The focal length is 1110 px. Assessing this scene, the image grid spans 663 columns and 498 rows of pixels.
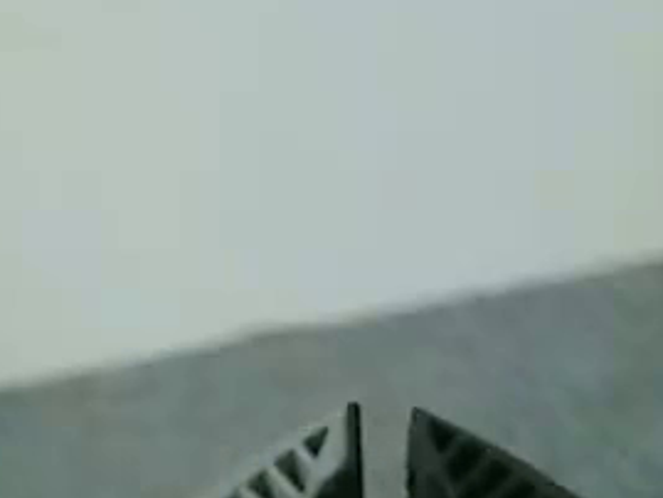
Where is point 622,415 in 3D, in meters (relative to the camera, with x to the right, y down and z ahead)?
(0.119, 0.068, 0.446)

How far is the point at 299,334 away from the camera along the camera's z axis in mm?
571

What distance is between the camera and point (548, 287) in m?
0.55

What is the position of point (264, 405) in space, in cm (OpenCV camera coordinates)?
(-3.0, 7.2, 52.0)

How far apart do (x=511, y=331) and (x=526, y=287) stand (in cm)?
4.0

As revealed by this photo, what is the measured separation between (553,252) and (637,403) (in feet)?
0.38

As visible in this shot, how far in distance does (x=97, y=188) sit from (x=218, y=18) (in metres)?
0.10

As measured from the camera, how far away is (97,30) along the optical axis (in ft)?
1.66

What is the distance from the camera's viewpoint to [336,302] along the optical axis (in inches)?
22.33

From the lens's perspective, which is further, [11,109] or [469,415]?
[11,109]

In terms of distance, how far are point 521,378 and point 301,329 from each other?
0.13 metres

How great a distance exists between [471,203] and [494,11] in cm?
9.6

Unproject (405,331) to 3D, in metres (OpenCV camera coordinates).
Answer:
(0.036, 0.041, 0.546)

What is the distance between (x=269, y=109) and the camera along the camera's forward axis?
0.52m

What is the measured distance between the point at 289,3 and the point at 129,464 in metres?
0.22

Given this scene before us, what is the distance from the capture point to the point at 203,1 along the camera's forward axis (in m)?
0.50

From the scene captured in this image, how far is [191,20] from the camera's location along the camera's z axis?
19.76 inches

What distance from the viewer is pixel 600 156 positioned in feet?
1.71

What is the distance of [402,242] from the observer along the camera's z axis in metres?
0.55
